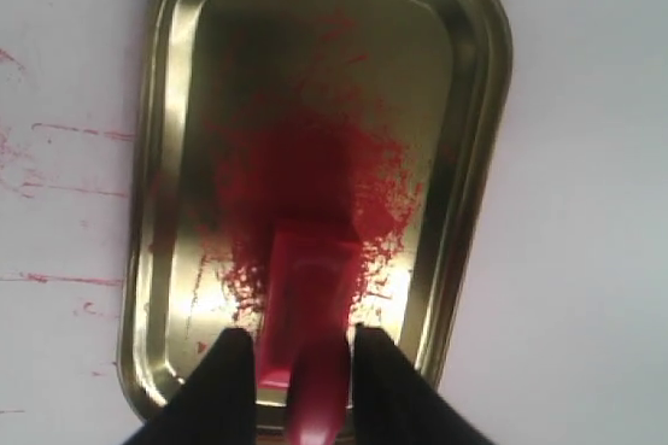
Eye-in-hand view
the gold tin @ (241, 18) vertical alignment error from the tool axis, hand camera = up 2.6 inches
the gold tin horizontal side vs hand = left
